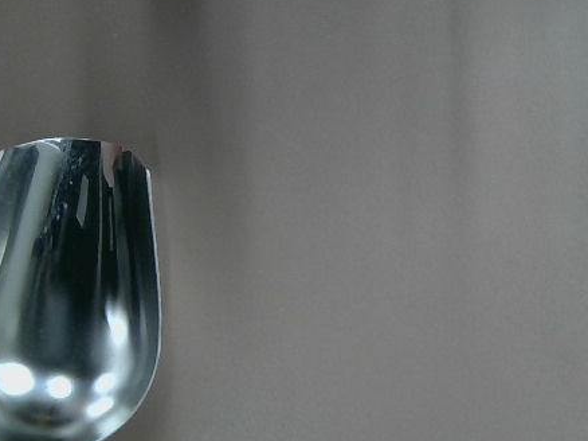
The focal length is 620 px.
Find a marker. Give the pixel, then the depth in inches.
Can't see any marker
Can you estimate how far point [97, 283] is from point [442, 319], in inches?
6.9
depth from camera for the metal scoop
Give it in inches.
11.0
